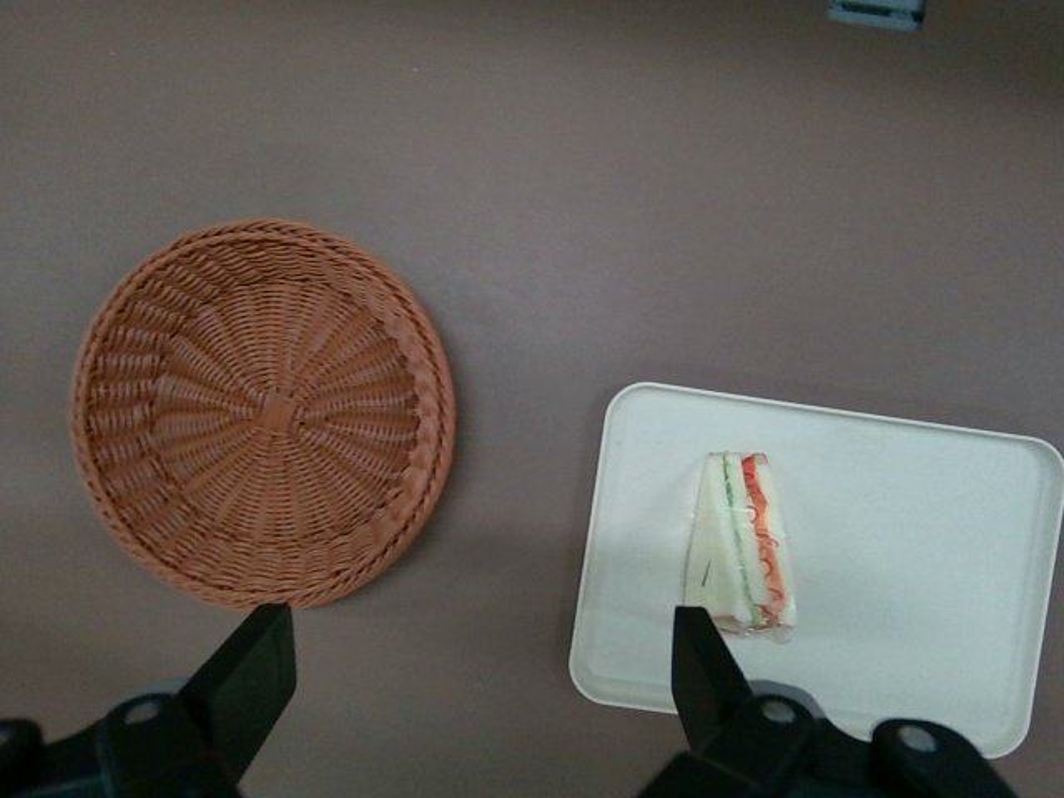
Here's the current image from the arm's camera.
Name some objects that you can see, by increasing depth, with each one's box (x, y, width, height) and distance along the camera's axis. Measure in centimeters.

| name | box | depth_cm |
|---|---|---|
| wrapped sandwich | [685, 452, 111, 181] | 45.1 |
| brown wicker basket | [71, 219, 385, 389] | 52.0 |
| white tray | [570, 382, 494, 374] | 52.3 |

